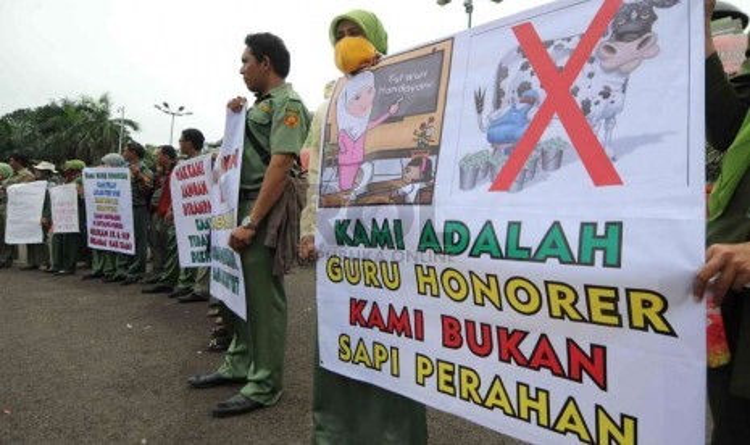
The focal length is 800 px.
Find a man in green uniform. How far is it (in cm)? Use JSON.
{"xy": [250, 236], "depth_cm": 336.2}
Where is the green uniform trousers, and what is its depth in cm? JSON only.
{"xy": [258, 324], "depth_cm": 350.0}
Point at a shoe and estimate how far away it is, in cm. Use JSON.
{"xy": [212, 381], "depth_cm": 382.5}
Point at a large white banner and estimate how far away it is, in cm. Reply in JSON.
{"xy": [228, 216], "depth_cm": 348.0}
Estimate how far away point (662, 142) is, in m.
1.999
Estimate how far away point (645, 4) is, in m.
2.065
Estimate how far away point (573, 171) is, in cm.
210.9
